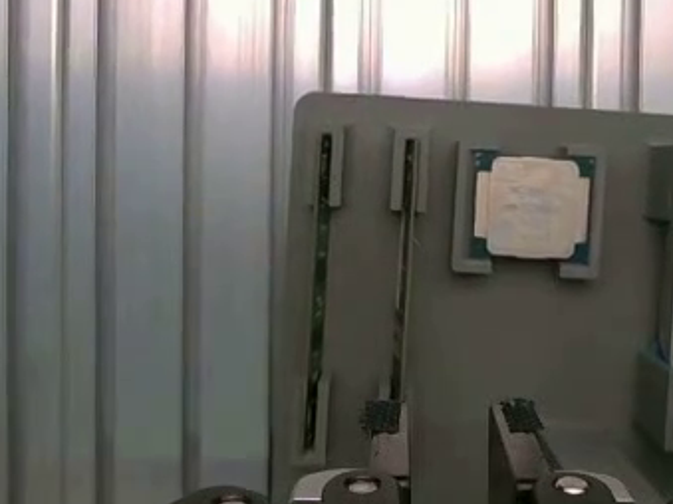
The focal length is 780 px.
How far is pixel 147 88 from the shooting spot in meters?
0.355

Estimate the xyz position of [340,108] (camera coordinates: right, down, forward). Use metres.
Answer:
(0.002, -0.064, 0.343)

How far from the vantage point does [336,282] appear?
350mm

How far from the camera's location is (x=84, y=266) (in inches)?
14.32

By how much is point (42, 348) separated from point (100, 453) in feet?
0.178

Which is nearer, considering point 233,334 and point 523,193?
point 523,193

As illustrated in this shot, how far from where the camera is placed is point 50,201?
36.2 centimetres

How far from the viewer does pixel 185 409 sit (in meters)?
0.367

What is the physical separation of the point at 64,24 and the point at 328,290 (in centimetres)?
16.9

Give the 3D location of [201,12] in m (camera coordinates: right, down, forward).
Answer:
(-0.061, -0.109, 0.353)

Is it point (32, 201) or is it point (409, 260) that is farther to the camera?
point (32, 201)

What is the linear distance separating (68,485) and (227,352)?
0.308 feet

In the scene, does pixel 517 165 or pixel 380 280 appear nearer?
pixel 517 165

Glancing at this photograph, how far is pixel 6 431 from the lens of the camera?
0.373 meters

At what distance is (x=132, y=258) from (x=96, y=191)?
1.35 inches

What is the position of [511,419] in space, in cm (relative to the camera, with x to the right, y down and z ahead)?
(3.1, 3.0, 14.1)

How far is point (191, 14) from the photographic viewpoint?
1.161 ft

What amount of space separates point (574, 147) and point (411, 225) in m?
0.079

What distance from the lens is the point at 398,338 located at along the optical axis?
0.348 metres

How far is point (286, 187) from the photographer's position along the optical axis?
35.5cm

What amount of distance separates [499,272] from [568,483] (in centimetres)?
23.9
